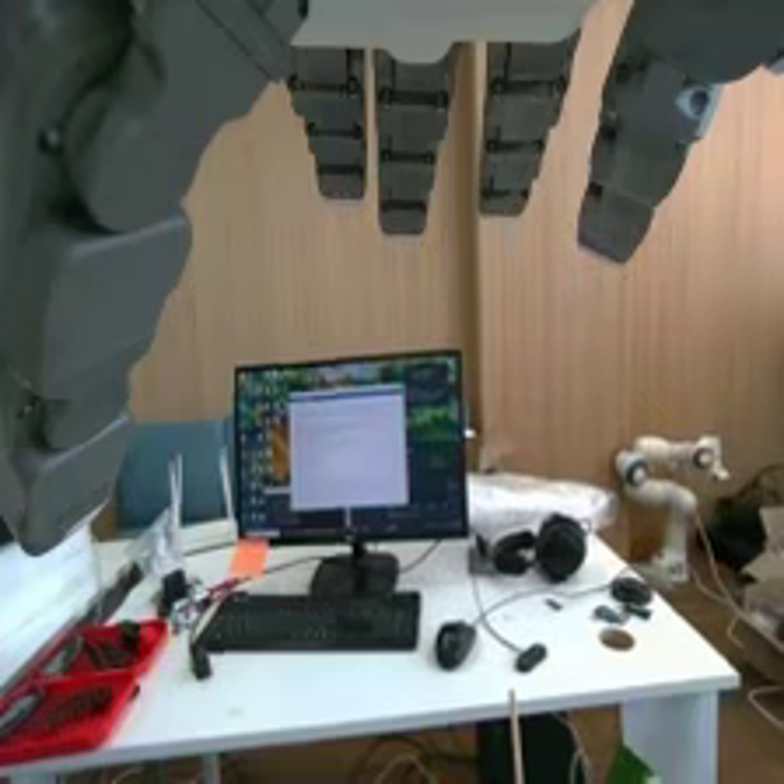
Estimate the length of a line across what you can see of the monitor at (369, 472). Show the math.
True size ≈ 53.5 cm
Endpoints: (235, 481), (462, 467)
Apparent size = √((462 - 235)² + (481 - 467)²) = 227 px
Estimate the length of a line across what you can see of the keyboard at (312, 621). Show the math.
True size ≈ 43.1 cm
Endpoints: (211, 621), (418, 621)
Apparent size = 418 - 211 = 207 px
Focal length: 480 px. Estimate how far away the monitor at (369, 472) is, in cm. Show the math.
Depth = focal length · true size / apparent size = 480 · 53.5 / 227 = 113.1 cm
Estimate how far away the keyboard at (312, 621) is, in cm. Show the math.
Depth = focal length · true size / apparent size = 480 · 43.1 / 207 = 99.9 cm
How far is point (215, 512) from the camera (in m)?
2.452
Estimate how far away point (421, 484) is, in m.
1.094
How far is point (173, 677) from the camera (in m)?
0.863
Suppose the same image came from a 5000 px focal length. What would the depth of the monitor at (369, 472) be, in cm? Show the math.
Depth = focal length · true size / apparent size = 5000 · 53.5 / 227 = 1178.4 cm
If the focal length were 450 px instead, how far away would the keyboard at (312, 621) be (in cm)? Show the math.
Depth = focal length · true size / apparent size = 450 · 43.1 / 207 = 93.7 cm
